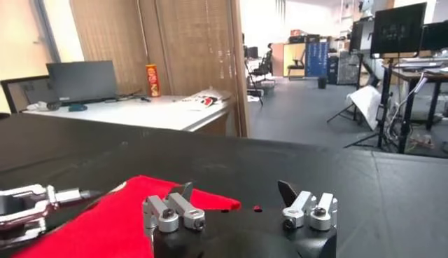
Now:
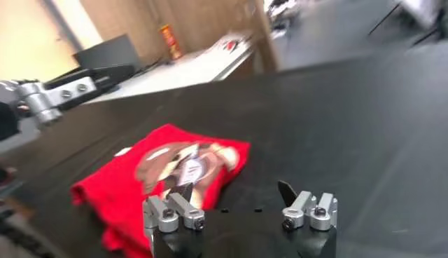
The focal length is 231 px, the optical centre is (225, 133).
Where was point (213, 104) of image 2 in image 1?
[181, 153]
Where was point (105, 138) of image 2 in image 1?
[53, 161]
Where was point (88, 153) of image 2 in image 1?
[26, 174]
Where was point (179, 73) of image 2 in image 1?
[153, 112]
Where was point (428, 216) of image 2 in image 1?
out of view
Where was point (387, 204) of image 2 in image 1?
out of view
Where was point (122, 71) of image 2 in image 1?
moved
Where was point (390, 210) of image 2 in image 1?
out of view
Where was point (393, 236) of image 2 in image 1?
out of view
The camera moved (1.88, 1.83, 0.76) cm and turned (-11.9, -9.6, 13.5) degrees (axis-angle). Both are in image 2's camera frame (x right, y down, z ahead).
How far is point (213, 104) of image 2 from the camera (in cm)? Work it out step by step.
In image 1: (181, 153)
Lens distortion: small
Corrected for the turn = (181, 153) rotated by (11.9, 9.6, -13.5) degrees = (220, 110)
Parallax in x = 220 - 213 = 7 px, too small to triangulate
Estimated depth ≈ 63.4 cm
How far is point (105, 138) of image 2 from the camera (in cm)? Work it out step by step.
In image 1: (53, 161)
Lens distortion: small
Corrected for the turn = (53, 161) rotated by (11.9, 9.6, -13.5) degrees = (114, 144)
Parallax in x = 114 - 105 = 9 px, too small to triangulate
Estimated depth ≈ 68.8 cm
